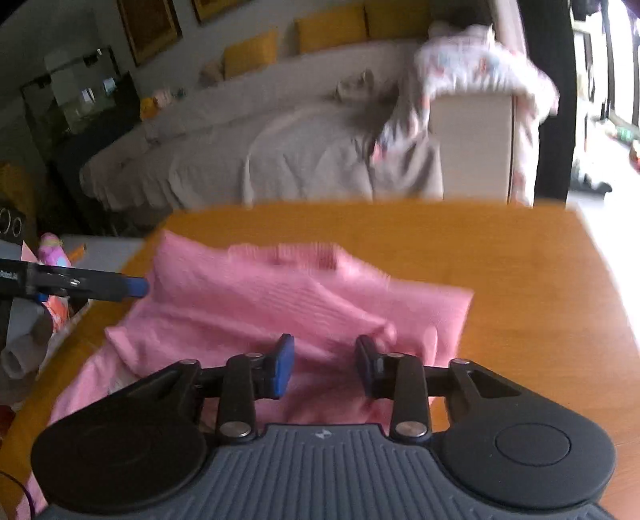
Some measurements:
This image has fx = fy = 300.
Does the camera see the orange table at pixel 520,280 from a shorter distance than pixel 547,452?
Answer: no
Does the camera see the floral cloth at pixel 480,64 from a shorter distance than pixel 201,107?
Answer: yes
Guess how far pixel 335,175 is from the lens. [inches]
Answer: Depth: 33.5 inches.
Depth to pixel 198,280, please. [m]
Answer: Estimated at 0.209 metres.
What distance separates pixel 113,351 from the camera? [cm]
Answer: Estimated at 17.4 centimetres.
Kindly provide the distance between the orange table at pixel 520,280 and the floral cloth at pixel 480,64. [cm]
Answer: 57.8 centimetres or so.
